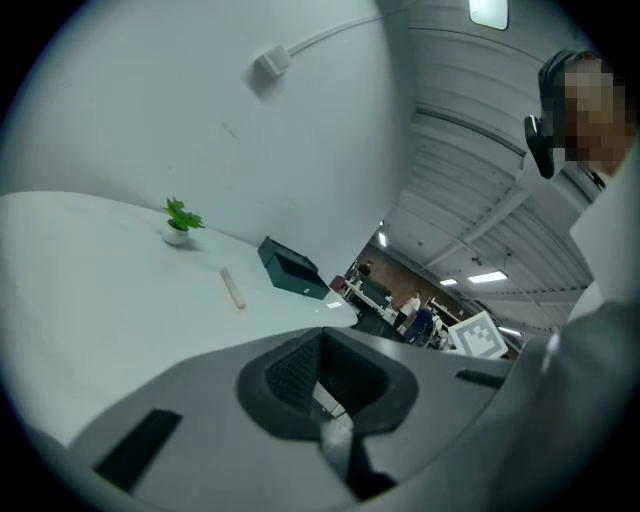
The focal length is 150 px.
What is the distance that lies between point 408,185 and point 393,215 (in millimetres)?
1283

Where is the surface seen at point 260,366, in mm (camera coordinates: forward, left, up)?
(56, 27, -50)

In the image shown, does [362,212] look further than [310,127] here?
Yes

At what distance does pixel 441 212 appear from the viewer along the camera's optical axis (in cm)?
213.5

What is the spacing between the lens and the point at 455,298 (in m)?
3.96

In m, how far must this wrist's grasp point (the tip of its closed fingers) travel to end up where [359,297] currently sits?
3.69

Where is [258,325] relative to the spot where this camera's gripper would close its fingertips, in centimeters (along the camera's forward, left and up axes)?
(14.9, 12.6, -8.1)

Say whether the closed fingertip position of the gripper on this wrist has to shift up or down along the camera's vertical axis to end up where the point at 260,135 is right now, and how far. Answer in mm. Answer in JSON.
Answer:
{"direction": "up", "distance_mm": 465}

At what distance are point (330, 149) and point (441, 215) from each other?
257.3cm

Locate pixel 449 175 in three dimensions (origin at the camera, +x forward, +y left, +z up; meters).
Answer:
(1.431, -1.628, 1.007)

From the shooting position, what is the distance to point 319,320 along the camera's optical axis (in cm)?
42.8

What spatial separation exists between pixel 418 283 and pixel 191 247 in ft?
17.61

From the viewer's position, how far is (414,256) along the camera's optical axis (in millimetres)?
4532

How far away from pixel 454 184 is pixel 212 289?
2518 millimetres

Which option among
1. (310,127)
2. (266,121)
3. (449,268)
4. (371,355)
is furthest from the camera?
(449,268)

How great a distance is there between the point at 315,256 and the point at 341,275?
0.86m

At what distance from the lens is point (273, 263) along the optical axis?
49.9 cm

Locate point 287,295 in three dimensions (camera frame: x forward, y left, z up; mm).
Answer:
(446, 101, -124)

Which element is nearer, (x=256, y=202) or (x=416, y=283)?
(x=256, y=202)

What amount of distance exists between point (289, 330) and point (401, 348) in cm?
27.8

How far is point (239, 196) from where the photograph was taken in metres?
0.50

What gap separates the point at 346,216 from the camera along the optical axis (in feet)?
3.85

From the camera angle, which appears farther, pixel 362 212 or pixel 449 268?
pixel 449 268

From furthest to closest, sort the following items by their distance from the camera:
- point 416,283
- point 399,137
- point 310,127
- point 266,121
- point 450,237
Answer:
point 416,283, point 450,237, point 399,137, point 310,127, point 266,121

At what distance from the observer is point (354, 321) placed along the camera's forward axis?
1.942ft

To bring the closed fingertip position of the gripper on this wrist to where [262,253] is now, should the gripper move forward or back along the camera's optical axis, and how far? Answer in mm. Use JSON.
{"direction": "forward", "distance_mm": 472}

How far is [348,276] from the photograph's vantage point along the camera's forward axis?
3727 millimetres
